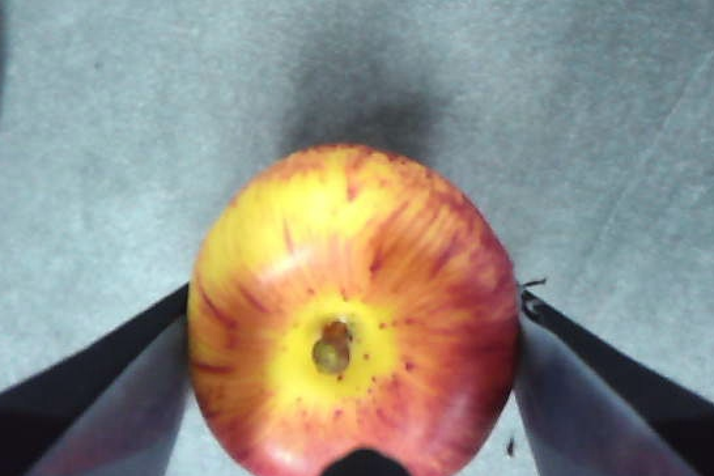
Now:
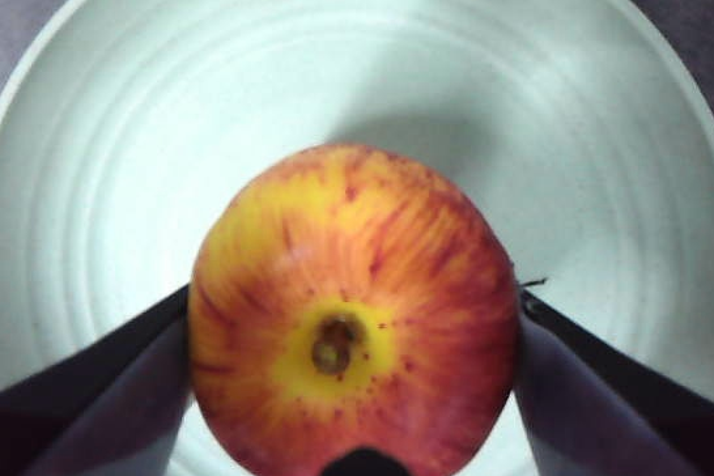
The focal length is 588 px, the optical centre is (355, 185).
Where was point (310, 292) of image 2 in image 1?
moved
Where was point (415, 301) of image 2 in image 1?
moved
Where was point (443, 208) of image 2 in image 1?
moved
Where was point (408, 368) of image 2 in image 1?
moved
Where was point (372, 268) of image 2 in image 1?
moved
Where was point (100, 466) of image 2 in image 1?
on the gripper
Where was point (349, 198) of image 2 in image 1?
moved
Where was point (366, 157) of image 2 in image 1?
moved
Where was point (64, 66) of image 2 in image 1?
out of view
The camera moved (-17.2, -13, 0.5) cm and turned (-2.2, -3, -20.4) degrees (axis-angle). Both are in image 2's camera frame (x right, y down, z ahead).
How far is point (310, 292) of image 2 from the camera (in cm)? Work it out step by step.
In image 1: it moved, so can't triangulate
Depth ≈ 9.8 cm
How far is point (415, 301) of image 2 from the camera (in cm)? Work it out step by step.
In image 1: it moved, so can't triangulate
Depth ≈ 9.8 cm
